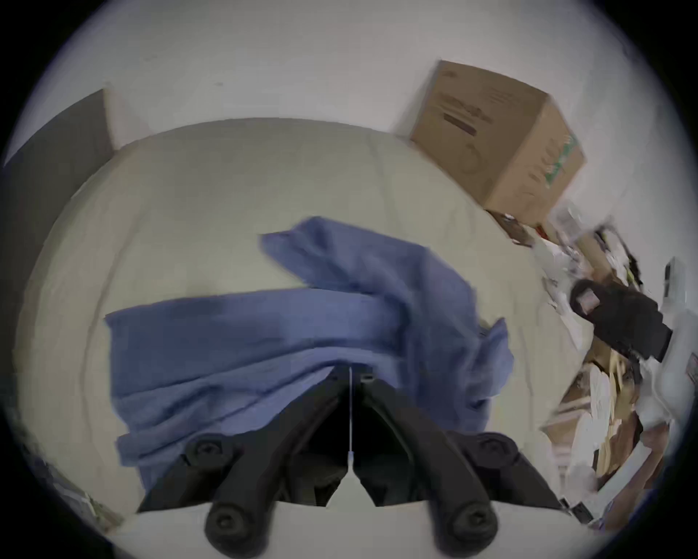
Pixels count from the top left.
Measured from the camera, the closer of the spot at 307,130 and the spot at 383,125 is the spot at 307,130.
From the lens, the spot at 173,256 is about 221mm away.
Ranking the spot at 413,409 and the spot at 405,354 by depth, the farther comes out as the spot at 405,354.
